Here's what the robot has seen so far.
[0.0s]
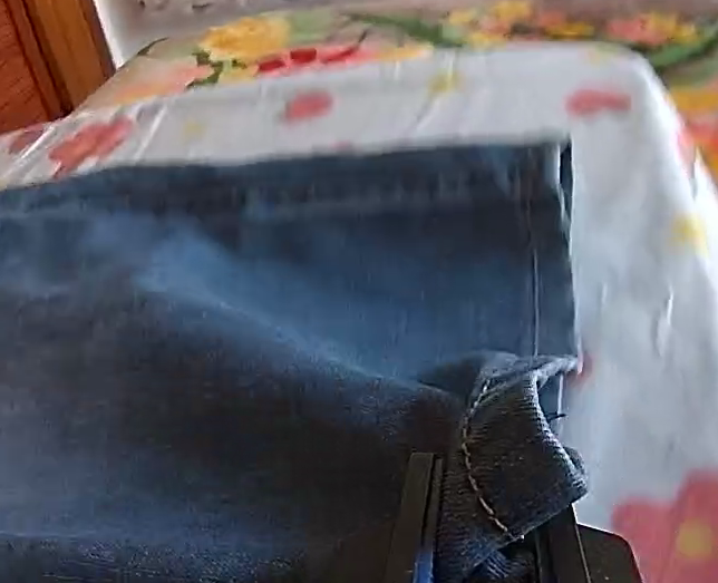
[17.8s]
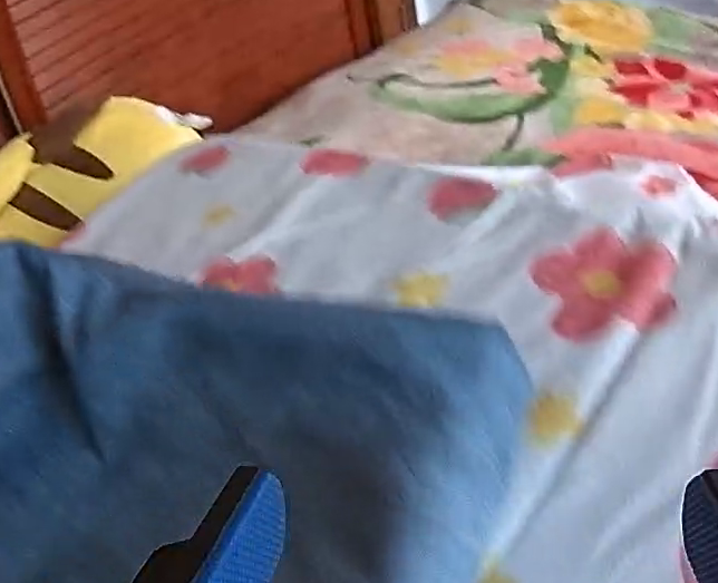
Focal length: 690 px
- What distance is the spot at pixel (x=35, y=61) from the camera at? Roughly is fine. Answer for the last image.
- I'd say 0.8 m.
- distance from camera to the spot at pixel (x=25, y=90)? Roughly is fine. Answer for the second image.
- Looks like 0.8 m.
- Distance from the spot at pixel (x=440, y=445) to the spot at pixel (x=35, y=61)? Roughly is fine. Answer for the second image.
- 0.8 m or so.
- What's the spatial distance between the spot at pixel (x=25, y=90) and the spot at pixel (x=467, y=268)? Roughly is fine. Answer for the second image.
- I'd say 0.7 m.
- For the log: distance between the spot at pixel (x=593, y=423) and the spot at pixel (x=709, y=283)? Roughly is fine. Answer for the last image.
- They're about 0.1 m apart.
